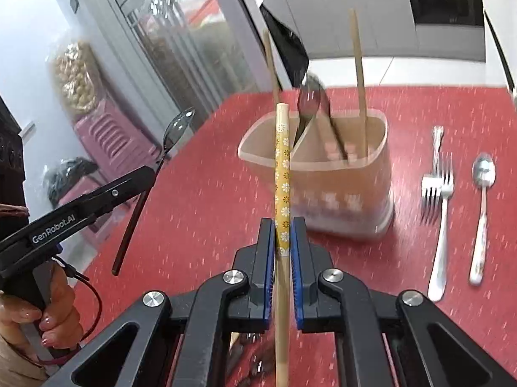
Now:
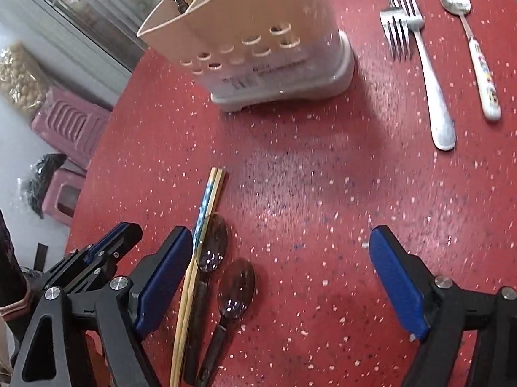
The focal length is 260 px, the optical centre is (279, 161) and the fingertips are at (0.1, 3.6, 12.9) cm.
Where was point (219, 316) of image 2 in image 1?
[248, 372]
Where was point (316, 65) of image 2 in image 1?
[366, 219]
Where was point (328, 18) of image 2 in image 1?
[385, 185]
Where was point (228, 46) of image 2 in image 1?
[310, 191]
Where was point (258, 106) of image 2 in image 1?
[313, 232]
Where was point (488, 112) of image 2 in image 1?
[472, 279]
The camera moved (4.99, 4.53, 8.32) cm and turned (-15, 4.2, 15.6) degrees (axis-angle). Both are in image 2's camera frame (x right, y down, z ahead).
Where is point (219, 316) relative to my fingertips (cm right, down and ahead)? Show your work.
Match in image 1: (248, 372)
Lens distortion: too large to triangulate
Depth by eye ≈ 18.2 cm
Right of the camera ≈ -4.9 cm
Down from the camera ≈ 12.7 cm
Offset = (right, down, depth) - fingertips = (-4.9, 12.7, 18.2) - (0.1, 3.6, 12.9) = (-5.0, 9.1, 5.3) cm
Would closing now pinch that exact spot? no
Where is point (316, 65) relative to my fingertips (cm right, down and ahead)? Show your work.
Match in image 1: (366, 219)
Lens distortion: too large to triangulate
Depth by eye ≈ 19.3 cm
Right of the camera ≈ 2.9 cm
Down from the camera ≈ -7.6 cm
Offset = (right, down, depth) - fingertips = (2.9, -7.6, 19.3) - (0.1, 3.6, 12.9) = (2.8, -11.2, 6.4) cm
Would closing now pinch that exact spot? no
